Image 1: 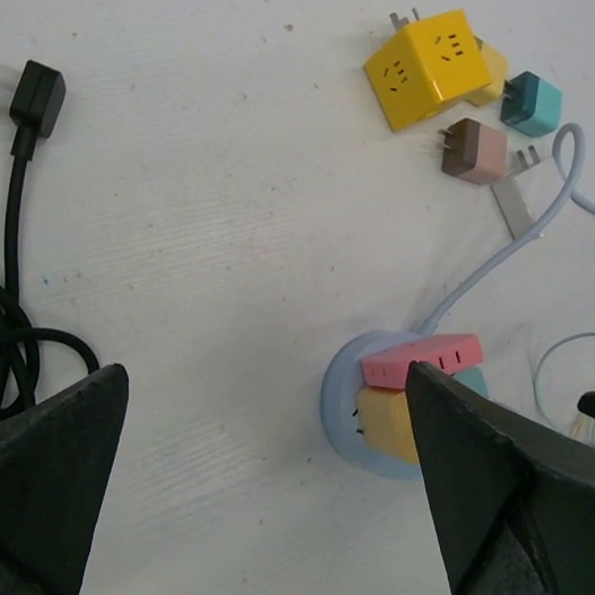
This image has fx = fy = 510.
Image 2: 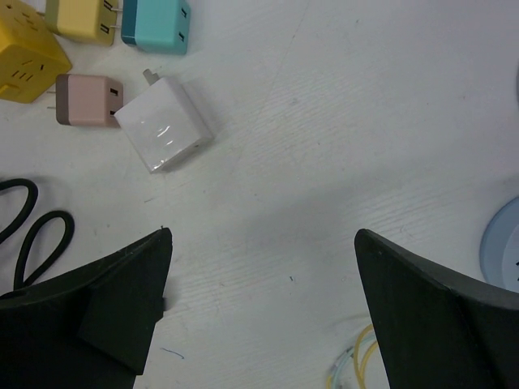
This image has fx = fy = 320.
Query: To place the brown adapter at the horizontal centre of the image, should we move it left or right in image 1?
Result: Left
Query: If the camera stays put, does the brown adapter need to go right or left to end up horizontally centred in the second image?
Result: Right
